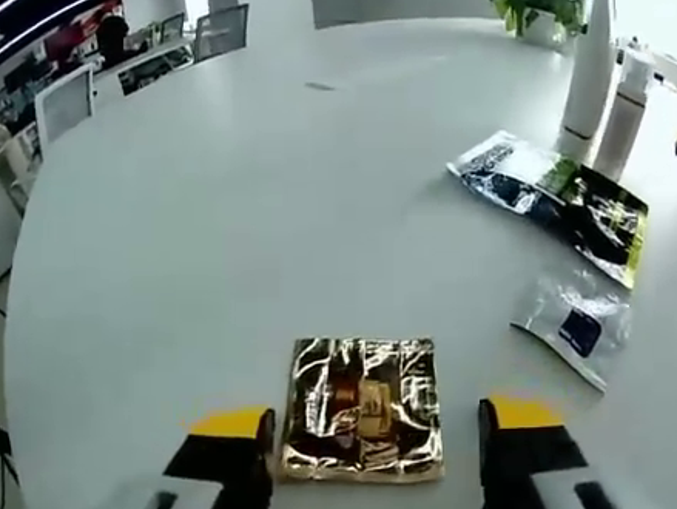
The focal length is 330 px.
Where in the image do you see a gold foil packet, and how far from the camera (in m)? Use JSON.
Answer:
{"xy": [363, 406], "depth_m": 0.120}

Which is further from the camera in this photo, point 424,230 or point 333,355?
point 424,230

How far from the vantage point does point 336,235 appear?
193 millimetres

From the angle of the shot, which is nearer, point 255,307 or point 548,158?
point 255,307

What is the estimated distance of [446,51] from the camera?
0.54 m

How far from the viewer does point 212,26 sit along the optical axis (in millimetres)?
1655

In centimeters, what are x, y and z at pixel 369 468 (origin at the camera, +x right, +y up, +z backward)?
(1.0, -8.0, -10.3)

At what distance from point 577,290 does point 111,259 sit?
0.31 m

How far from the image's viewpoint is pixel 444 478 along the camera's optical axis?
97 millimetres

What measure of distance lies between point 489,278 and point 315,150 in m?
0.18

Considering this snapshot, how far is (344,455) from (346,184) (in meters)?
0.17

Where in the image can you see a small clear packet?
(577, 324)

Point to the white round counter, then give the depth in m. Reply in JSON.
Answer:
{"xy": [250, 195], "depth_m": 0.232}

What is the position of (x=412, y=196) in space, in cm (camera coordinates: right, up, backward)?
(4.9, 3.9, -21.1)

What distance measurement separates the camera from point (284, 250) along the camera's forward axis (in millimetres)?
189

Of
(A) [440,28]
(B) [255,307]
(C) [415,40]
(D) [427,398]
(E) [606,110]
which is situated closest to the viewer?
(D) [427,398]

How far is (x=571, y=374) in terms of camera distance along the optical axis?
0.377 feet

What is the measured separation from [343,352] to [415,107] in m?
0.28

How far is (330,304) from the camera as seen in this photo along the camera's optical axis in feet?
0.52

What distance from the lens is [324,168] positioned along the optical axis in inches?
9.64
